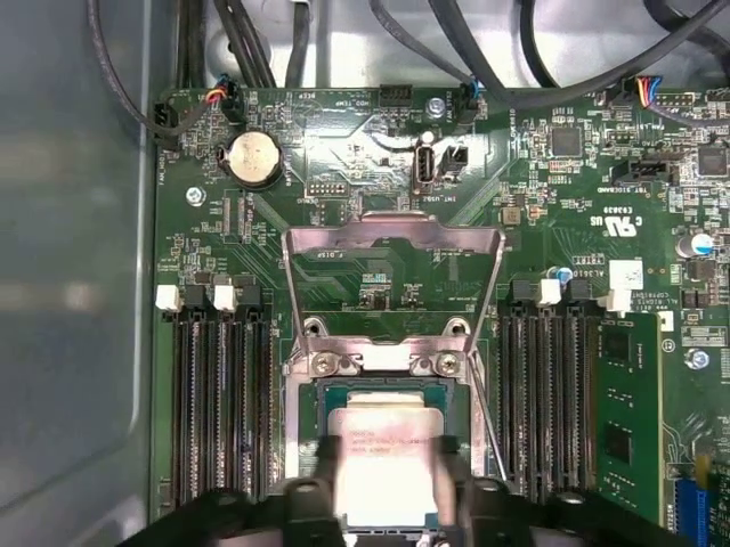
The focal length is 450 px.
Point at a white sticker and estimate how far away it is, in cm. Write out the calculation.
Pixel: (624, 272)
Opposite edges: (609, 275), (642, 275)
Size in pixels = 642 - 609 = 33 px
Physical size: about 1.3 cm
Depth = focal length * physical size / size in pixels = 450 * 1.3 / 33 = 17.7 cm
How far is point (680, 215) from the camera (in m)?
0.176
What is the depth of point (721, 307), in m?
0.174
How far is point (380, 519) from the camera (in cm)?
16.2
